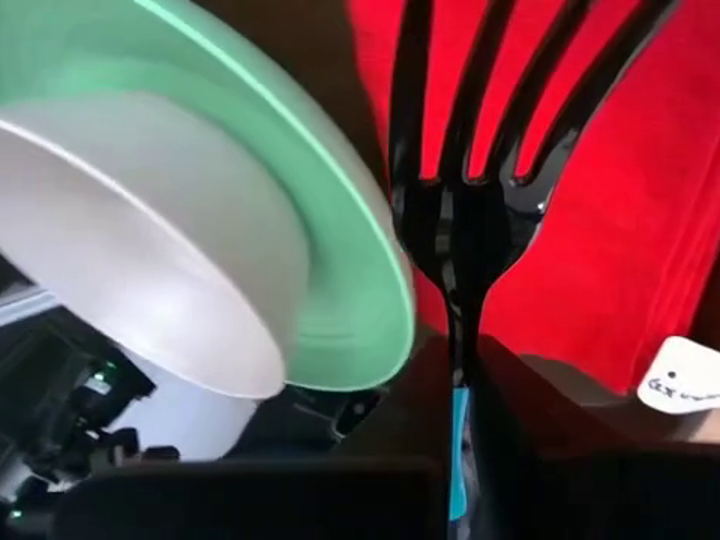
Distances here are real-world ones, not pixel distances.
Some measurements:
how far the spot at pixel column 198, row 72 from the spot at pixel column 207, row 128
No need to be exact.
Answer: 22 millimeters
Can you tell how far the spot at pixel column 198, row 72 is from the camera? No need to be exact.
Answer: 200 millimeters
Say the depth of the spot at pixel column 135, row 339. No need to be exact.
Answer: 293 millimeters
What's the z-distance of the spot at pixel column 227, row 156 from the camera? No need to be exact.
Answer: 199 millimeters
